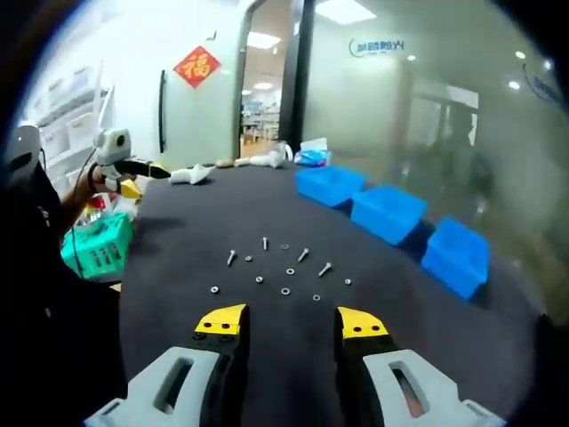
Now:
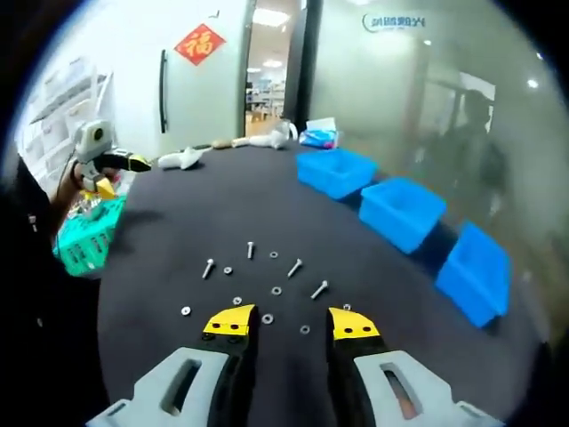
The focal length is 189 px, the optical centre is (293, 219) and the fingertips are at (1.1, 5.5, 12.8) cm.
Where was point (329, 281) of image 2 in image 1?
[332, 263]
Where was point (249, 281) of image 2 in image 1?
[266, 266]
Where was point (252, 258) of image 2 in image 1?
[268, 249]
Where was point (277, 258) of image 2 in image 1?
[288, 249]
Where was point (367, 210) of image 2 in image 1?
[358, 212]
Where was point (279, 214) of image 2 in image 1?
[284, 219]
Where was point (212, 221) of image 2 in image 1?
[228, 225]
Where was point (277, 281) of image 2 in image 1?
[290, 265]
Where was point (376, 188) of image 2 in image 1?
[365, 193]
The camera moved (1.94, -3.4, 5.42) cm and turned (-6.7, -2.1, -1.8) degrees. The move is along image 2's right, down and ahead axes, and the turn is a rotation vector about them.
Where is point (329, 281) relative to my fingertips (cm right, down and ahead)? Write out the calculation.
In image 1: (332, 263)
Lens distortion: small
Without the rotation = (332, 263) rotated by (6.7, 2.1, 1.8) degrees = (337, 242)
Disparity in y = 242 − 281 = -39 px
Pixels from centre = 242 − 219 = 23 px
Depth = (focal length × move down − pixels from centre × move ahead) ÷ disparity = (189 × (-3.4) − 23 × 5.42) ÷ (-39) = (-642.6 − 124.66) ÷ (-39) = -767.26 ÷ (-39) = 19.7 cm
Right of the camera ≈ 3.9 cm
Down from the camera ≈ 6.8 cm
Offset = (right, down, depth) − fingertips = (3.9, 6.8, 19.7) − (1.1, 5.5, 12.8) = (2.8, 1.3, 6.9) cm
Between the fingers? no
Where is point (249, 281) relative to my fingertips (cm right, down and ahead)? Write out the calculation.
In image 1: (266, 266)
Lens distortion: small
Without the rotation = (266, 266) rotated by (6.7, 2.1, 1.8) degrees = (272, 242)
Disparity in y = 242 − 281 = -39 px
Pixels from centre = 242 − 219 = 23 px
Depth = (focal length × move down − pixels from centre × move ahead) ÷ disparity = (189 × (-3.4) − 23 × 5.42) ÷ (-39) = (-642.6 − 124.66) ÷ (-39) = -767.26 ÷ (-39) = 19.7 cm
Right of the camera ≈ -4.9 cm
Down from the camera ≈ 6.9 cm
Offset = (right, down, depth) − fingertips = (-4.9, 6.9, 19.7) − (1.1, 5.5, 12.8) = (-6.0, 1.4, 6.9) cm
Between the fingers? no
